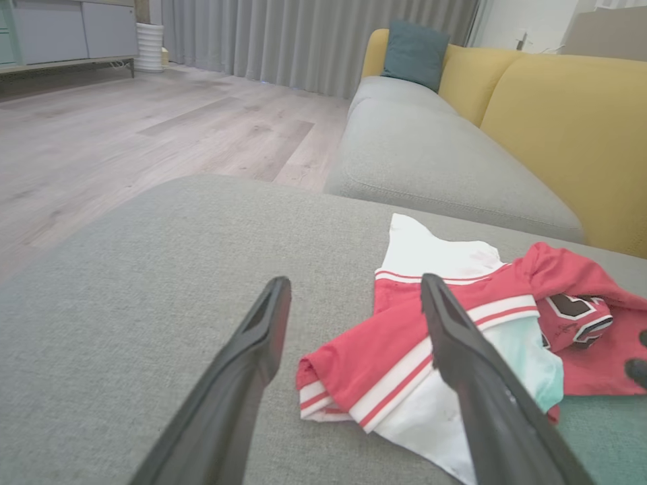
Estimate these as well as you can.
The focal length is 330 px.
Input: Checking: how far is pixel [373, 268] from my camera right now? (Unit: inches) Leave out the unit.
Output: 12.6
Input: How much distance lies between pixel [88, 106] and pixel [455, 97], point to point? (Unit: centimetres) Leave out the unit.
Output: 209.2
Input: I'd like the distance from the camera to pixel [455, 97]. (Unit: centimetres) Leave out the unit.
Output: 200.6
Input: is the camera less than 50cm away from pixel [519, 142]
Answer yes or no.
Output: no
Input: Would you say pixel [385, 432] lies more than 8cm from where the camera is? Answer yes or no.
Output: yes
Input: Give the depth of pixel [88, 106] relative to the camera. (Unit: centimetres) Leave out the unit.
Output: 187.5
